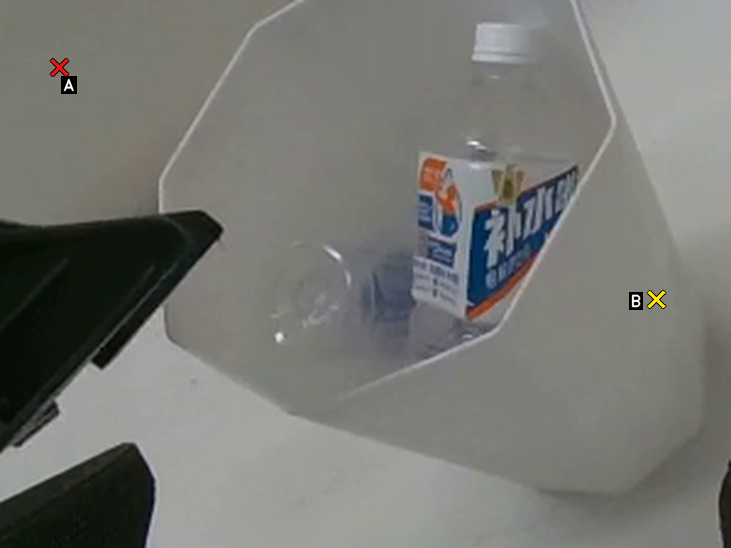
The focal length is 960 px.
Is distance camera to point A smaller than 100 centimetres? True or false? True
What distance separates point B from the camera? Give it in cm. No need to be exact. 42 centimetres
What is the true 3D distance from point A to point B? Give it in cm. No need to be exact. 52 centimetres
